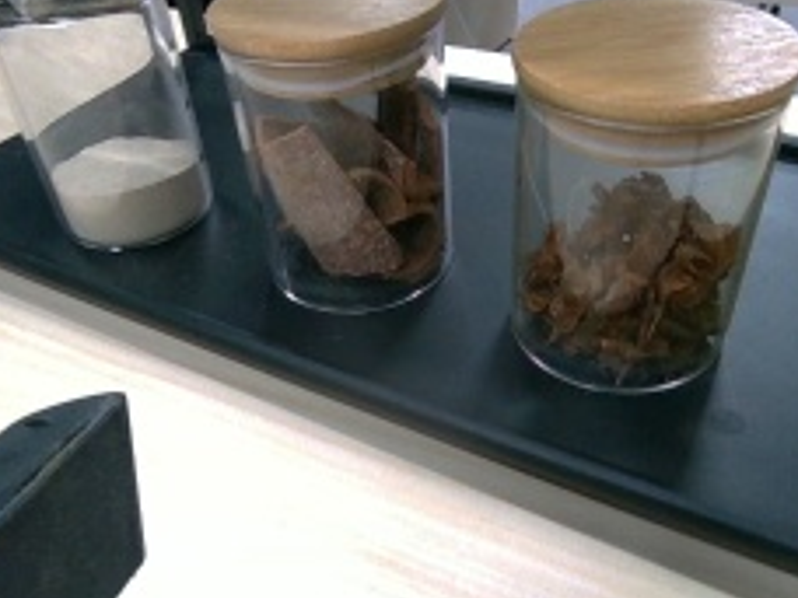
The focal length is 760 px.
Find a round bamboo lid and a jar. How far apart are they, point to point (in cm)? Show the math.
Round bamboo lid: at (337, 12), depth: about 20.2 cm
Jar: at (656, 75), depth: about 16.7 cm
Gap in the image plane: about 8.0 cm
Depth gap = 20.2 - 16.7 = 3.5 cm
Straight-line distance = sqrt(gap in the image plane^2 + depth gap^2) = sqrt(8.0^2 + 3.5^2) = 8.7 cm
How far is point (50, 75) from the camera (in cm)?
23.5
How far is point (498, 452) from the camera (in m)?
0.201
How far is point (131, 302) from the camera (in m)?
0.252
